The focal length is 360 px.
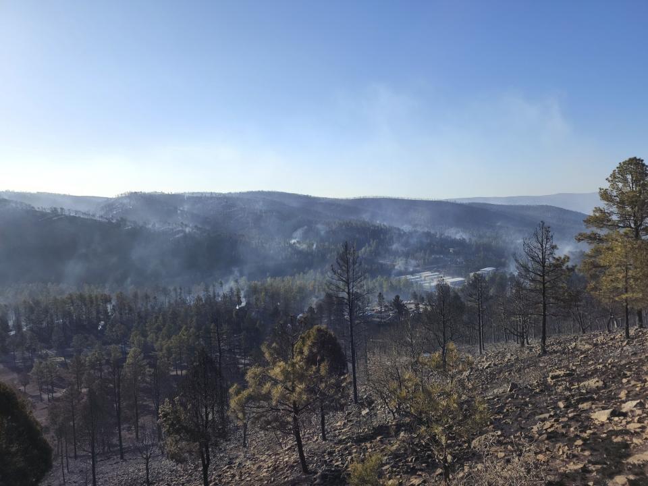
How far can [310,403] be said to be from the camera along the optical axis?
652 inches

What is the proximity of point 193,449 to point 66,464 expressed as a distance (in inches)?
1301

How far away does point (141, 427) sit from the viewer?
46.1 m

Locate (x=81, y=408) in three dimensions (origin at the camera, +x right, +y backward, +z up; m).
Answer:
(-24.60, -36.94, -16.73)

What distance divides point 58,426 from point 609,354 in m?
46.8

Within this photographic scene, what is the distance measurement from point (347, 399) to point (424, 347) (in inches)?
1187

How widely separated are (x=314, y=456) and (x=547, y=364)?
13.6 meters

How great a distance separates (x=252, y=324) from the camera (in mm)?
79312

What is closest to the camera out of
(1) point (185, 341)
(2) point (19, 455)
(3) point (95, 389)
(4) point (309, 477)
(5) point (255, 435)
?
(4) point (309, 477)

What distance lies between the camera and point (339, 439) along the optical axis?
18531 millimetres

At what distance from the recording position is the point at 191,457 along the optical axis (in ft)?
63.5

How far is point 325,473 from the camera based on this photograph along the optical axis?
1504 cm

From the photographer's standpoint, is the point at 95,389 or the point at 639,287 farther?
the point at 95,389

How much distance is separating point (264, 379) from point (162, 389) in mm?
43294

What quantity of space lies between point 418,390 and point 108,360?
67743 mm

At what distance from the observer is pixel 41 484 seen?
105 feet

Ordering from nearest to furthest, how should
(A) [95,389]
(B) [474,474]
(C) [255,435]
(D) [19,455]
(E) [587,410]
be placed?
1. (B) [474,474]
2. (E) [587,410]
3. (D) [19,455]
4. (C) [255,435]
5. (A) [95,389]

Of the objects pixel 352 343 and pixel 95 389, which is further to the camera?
pixel 95 389

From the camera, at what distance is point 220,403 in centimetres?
2177

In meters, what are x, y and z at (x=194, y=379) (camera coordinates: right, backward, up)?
(-6.50, -18.23, -6.84)

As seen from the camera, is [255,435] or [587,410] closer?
[587,410]

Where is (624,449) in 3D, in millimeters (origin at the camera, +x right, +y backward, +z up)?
(7399, -8984, -5085)

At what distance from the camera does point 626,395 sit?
12141 millimetres
